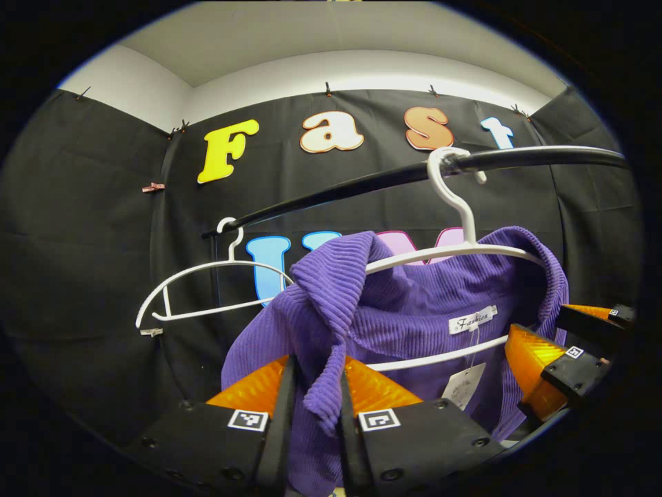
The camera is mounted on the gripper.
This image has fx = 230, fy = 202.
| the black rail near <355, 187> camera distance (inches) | 8 |
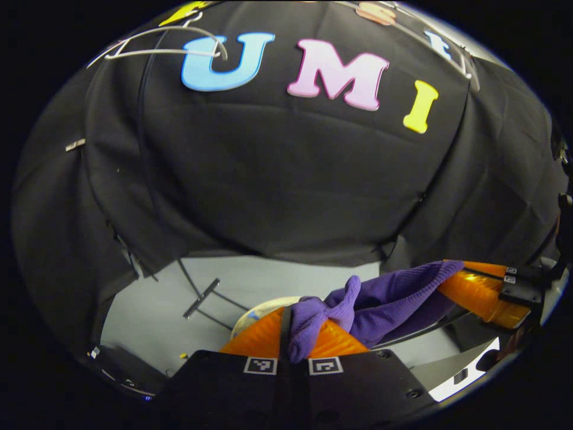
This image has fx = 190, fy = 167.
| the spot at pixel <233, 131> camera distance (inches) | 24 |
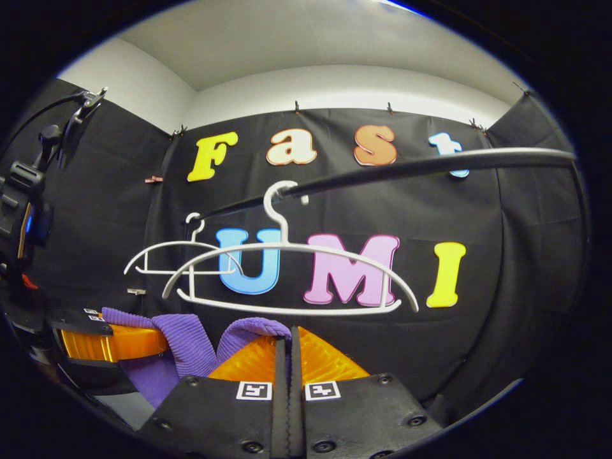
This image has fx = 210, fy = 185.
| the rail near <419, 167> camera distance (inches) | 6 |
